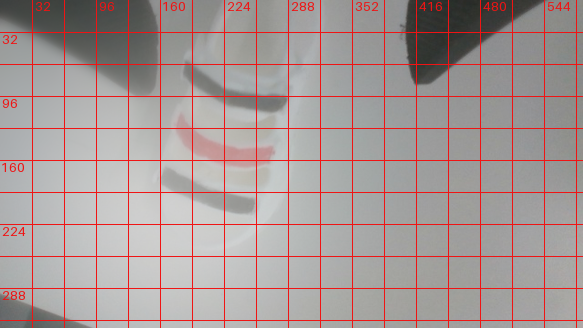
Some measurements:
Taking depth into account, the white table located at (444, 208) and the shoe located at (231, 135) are 107 mm apart.
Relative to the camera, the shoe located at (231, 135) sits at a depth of 153 mm.
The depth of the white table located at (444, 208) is 194 mm.
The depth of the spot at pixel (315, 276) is 197 mm.
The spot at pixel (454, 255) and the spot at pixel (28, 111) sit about 216 mm from each other.
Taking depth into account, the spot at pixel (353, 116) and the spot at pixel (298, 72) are 48 mm apart.
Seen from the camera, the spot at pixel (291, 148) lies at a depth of 186 mm.
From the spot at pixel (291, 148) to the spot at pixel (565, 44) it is 136 mm.
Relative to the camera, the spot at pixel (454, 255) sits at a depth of 194 mm.
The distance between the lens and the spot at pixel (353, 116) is 195 mm.
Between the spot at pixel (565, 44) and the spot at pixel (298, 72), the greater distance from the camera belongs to the spot at pixel (565, 44).
